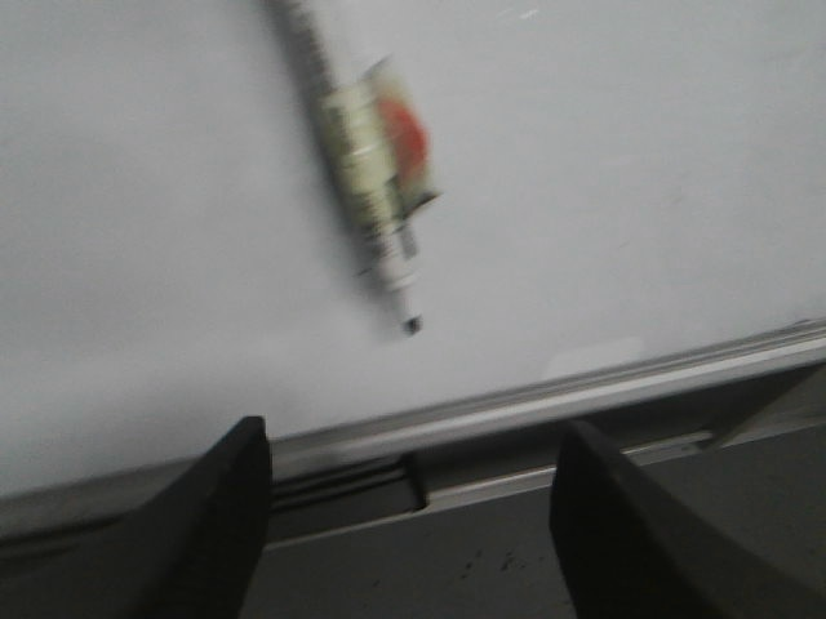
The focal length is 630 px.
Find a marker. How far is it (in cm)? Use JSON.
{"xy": [349, 116], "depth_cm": 17.1}
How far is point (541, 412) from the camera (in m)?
0.265
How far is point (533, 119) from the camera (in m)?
0.206
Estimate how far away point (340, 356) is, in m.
0.240
